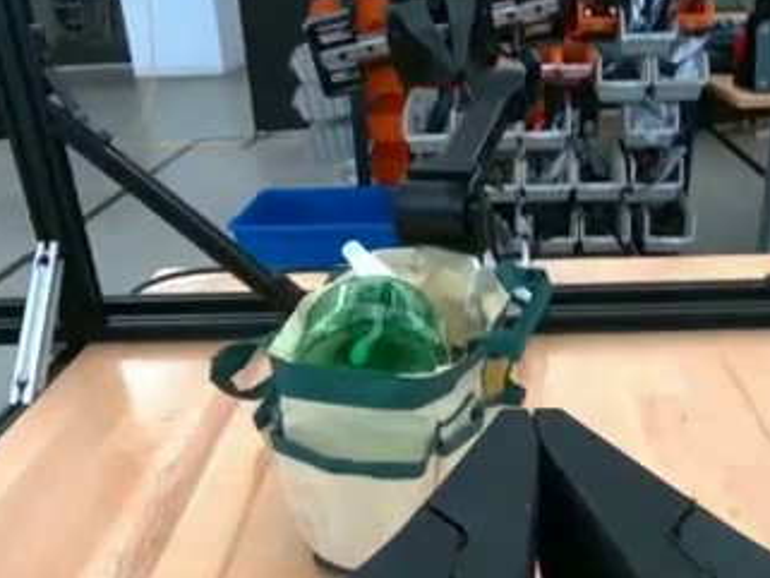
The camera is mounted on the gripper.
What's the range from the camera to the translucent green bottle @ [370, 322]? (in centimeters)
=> roughly 42.6 cm
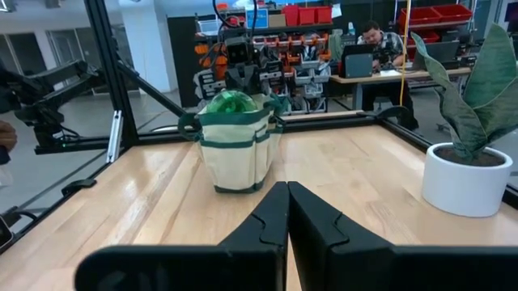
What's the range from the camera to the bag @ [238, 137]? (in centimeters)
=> roughly 41.5 cm
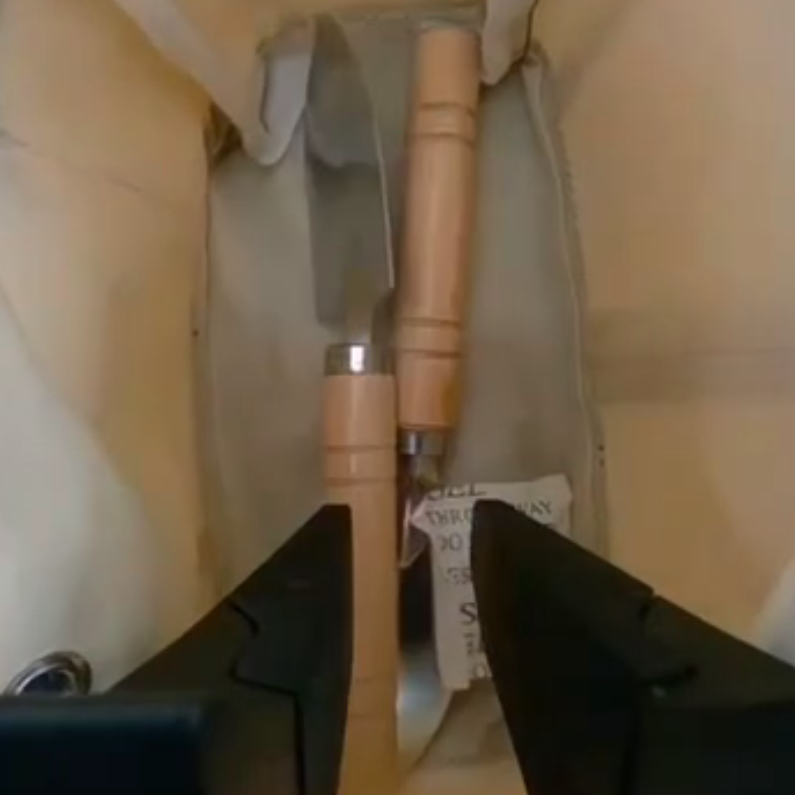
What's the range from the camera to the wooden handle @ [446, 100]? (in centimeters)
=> roughly 16.2 cm
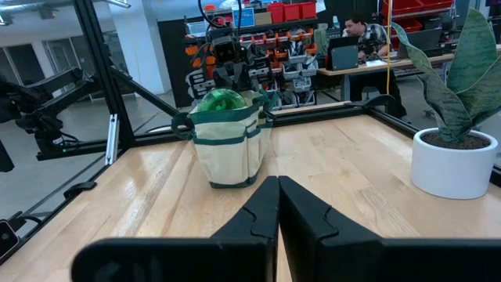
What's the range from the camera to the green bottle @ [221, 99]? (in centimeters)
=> roughly 43.1 cm
